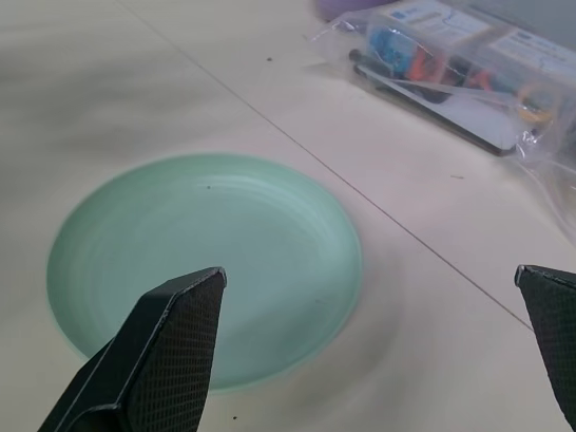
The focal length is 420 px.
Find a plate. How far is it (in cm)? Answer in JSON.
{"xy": [180, 216], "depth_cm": 31.4}
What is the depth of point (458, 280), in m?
0.314
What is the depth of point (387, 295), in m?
0.294
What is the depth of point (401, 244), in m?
0.330
